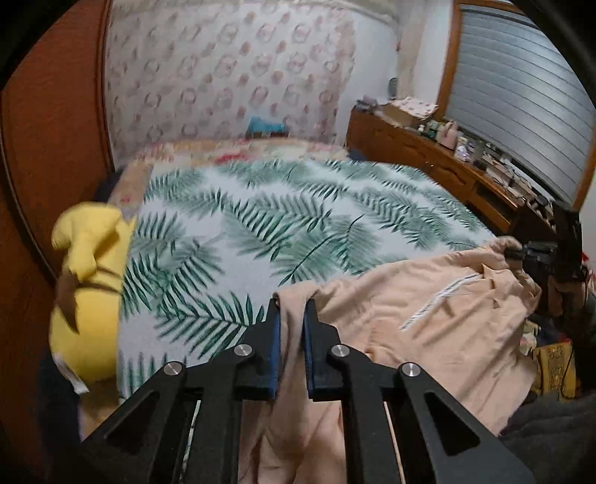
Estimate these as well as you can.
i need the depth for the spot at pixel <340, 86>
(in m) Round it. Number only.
1.66
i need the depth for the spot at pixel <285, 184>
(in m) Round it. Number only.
0.35
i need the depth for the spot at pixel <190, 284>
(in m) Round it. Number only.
0.20
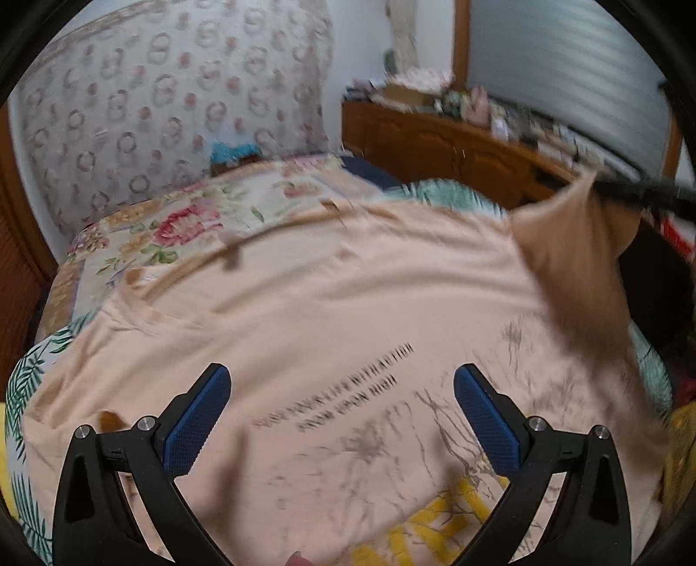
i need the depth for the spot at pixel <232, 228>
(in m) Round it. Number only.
0.73
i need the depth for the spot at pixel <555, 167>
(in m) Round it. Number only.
0.77
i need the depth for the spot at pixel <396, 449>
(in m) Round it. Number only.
0.12
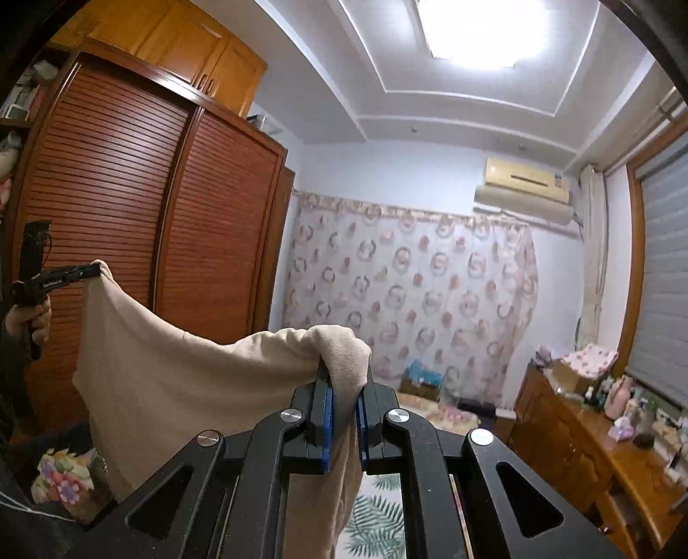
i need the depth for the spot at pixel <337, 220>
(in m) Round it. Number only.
2.36
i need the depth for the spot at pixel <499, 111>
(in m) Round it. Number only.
1.37
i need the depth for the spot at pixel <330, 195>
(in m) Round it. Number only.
2.40
